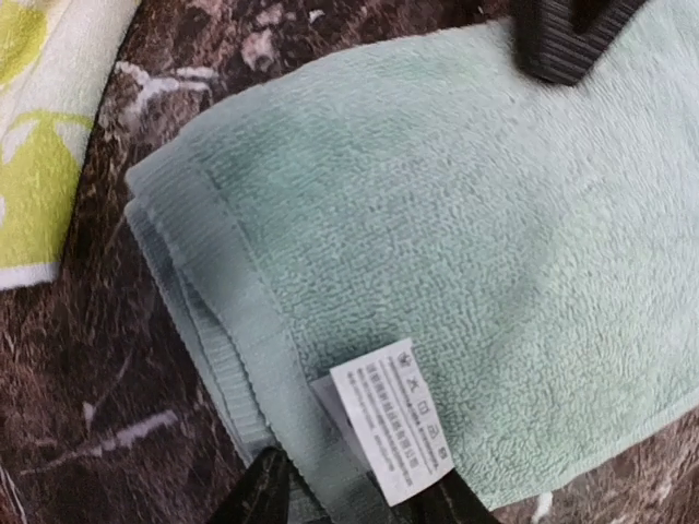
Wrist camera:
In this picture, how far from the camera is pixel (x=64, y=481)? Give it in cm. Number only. 11.2
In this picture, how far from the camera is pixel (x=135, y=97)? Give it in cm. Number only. 11.4
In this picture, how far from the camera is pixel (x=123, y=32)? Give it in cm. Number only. 10.9
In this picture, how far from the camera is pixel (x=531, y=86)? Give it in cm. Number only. 8.7
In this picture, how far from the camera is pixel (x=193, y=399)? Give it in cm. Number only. 10.6
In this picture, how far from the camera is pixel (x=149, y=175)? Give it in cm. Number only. 8.9
